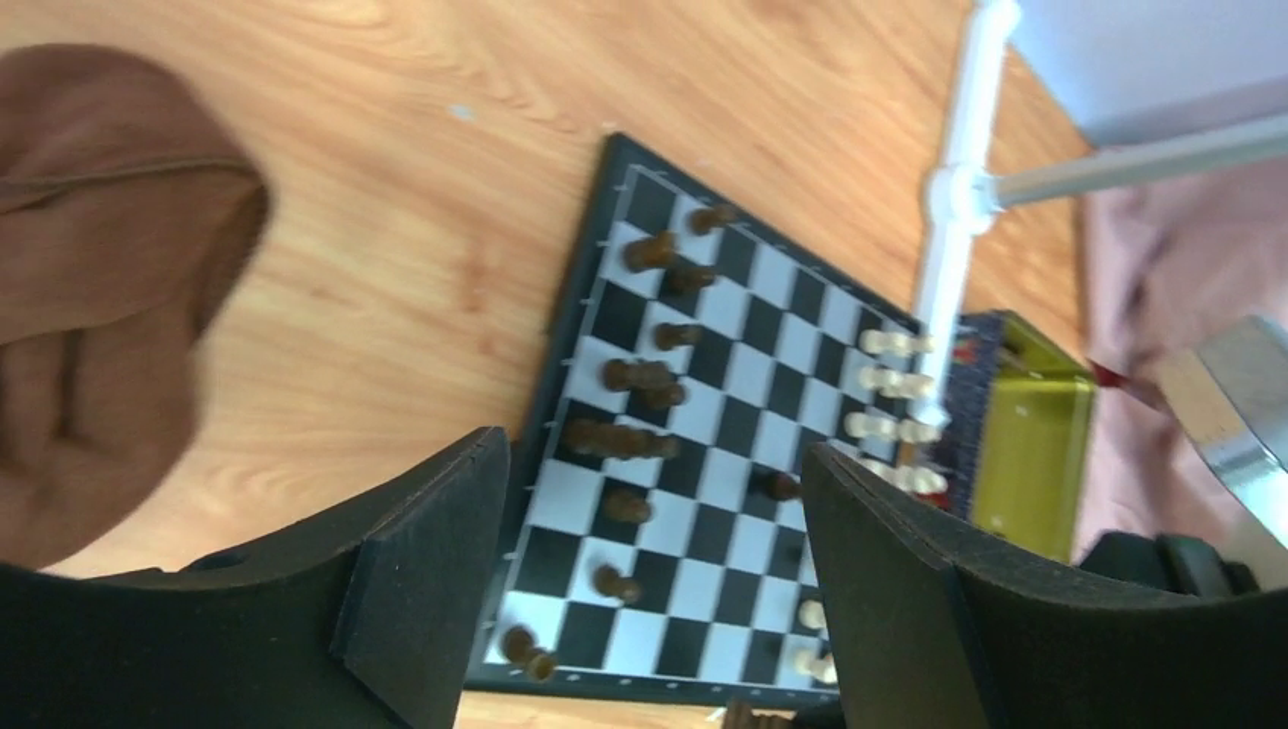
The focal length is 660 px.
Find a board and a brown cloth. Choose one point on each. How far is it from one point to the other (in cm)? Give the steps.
Board: at (694, 646), depth ≈ 36.3 cm
Brown cloth: at (131, 183), depth ≈ 20.4 cm
Offset across the image ≈ 28.3 cm
Depth offset = 36.3 − 20.4 = 15.9 cm
Straight-line distance = √(offset across the image² + depth offset²) = √(28.3² + 15.9²) = 32.5 cm
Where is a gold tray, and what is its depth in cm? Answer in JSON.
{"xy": [1044, 386], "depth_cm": 59.6}
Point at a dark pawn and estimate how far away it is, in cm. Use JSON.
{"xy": [650, 254], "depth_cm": 32.6}
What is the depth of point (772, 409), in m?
0.40
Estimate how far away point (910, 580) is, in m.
0.09
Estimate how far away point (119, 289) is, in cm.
20.4
